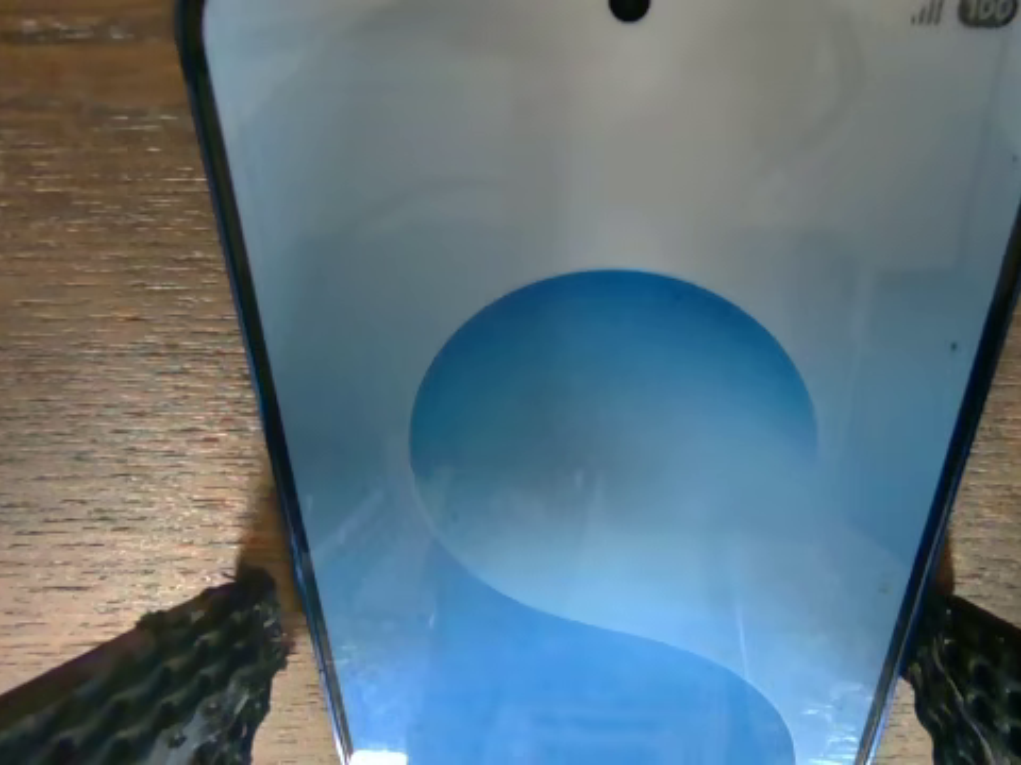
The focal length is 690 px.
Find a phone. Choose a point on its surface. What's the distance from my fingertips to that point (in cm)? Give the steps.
Where the fingertips would meet: pixel (598, 628), depth ≈ 9.5 cm
Phone: pixel (630, 230), depth ≈ 6.6 cm
Forward = object depth - fingertip depth = 6.6 - 9.5 = -2.9 cm
Right of the fingertips ≈ 0.3 cm
Down from the fingertips ≈ -4.8 cm
Straight-line distance = √(forward² + right² + down²) = √((-2.9)² + 0.3² + (-4.8)²) = 5.6 cm
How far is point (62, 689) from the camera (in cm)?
6.5
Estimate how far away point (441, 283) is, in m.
0.068
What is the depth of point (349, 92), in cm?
6.1
